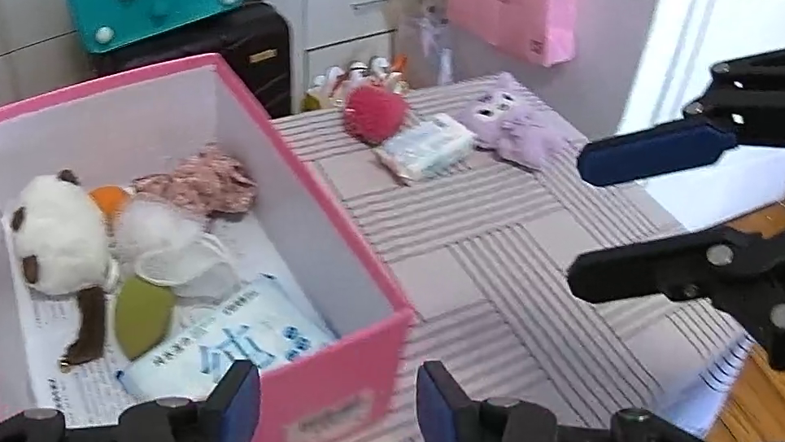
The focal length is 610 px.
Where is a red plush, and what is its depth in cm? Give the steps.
Pixel: (374, 112)
Opposite edges: (347, 101), (400, 128)
Span in pixels = √((400 − 347)² + (128 − 101)²) = 59 px
Physical span ≈ 5.6 cm
Depth = focal length × physical span / span in pixels = 610 × 5.6 / 59 = 57.9 cm
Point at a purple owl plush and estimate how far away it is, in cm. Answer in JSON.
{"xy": [512, 120], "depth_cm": 54.4}
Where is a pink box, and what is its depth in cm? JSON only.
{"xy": [329, 359], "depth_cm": 26.9}
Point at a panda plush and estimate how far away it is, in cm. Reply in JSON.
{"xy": [61, 237], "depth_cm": 37.6}
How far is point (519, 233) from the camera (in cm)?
48.3
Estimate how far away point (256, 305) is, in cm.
39.2
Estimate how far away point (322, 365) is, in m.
0.269
